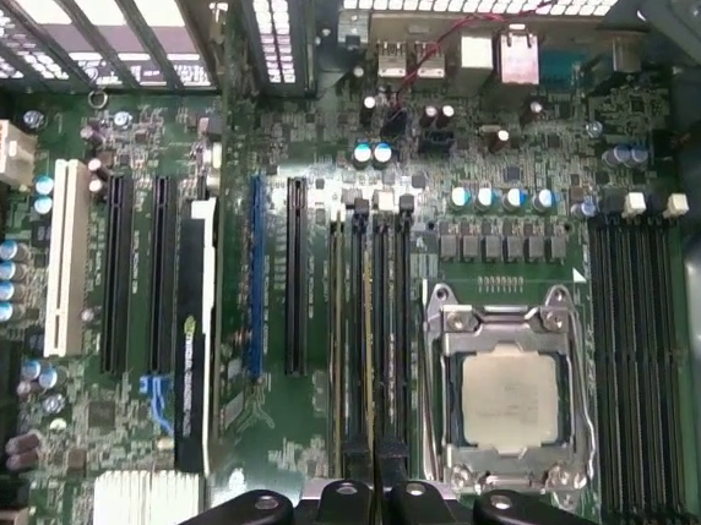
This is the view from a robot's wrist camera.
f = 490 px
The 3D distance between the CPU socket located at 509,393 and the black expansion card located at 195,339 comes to 14 centimeters.
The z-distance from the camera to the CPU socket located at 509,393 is 22 centimeters.
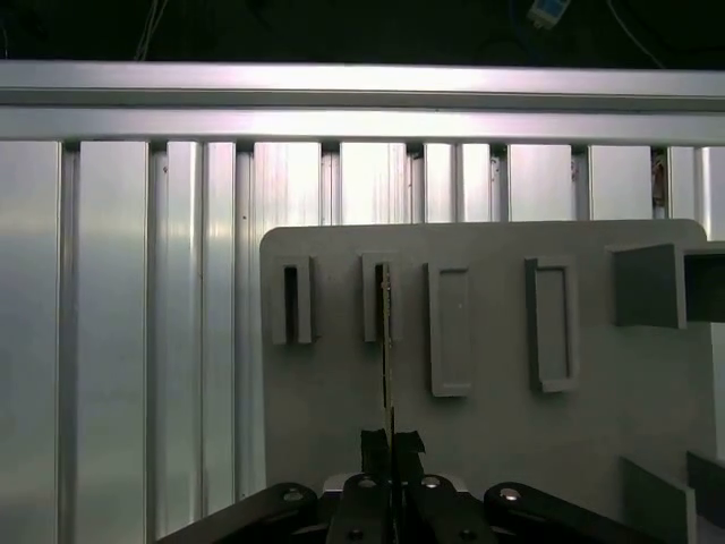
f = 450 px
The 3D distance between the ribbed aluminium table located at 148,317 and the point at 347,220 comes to 10 centimeters.
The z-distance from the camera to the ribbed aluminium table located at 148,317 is 21 centimeters.
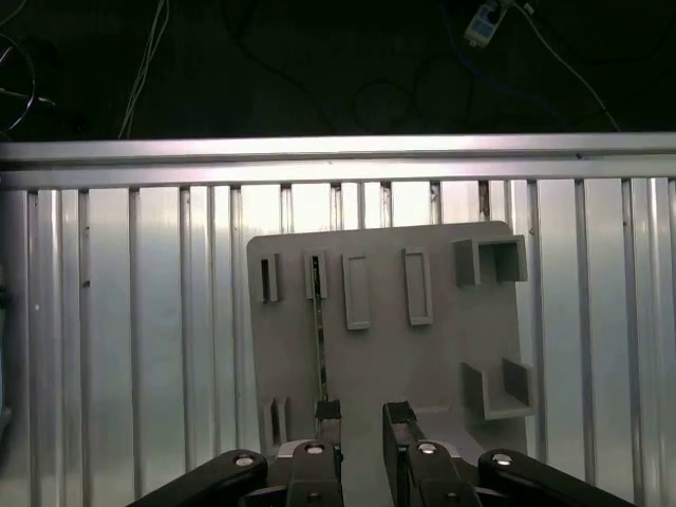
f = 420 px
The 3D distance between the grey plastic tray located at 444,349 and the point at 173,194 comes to 24 centimeters.
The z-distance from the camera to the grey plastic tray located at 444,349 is 32 centimeters.
